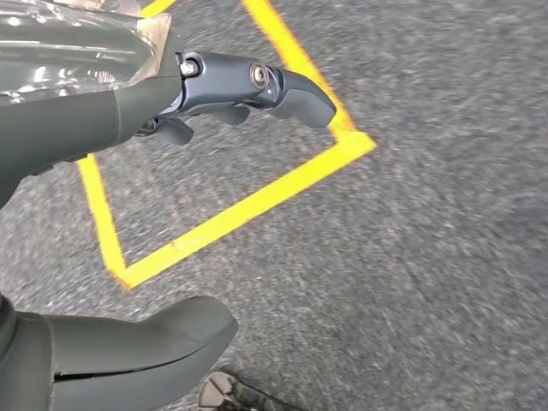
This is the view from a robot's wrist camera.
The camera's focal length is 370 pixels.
[request] The yellow floor marking at (217, 223) is less than 1 metre from camera, true? Yes or no?
[reply] Yes
[request] Estimate the distance that separates the spot at (292, 154) and the yellow floor marking at (217, 223). I need it in m.
[reply] Approximately 0.111 metres
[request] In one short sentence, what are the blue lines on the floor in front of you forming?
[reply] The lines on the floor are yellow, not blue, and they form an angular outline.
[request] Can you tell me whether the spot at (333, 60) or the spot at (281, 392) is closer to the camera?
[reply] The spot at (281, 392)
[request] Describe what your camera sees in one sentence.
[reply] Dark robotic fingers reach in from the left over a speckled grey floor marked with a yellow outline, with part of a shoe at the bottom and something clear and shiny at the top left.
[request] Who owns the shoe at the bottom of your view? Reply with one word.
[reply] Unknown
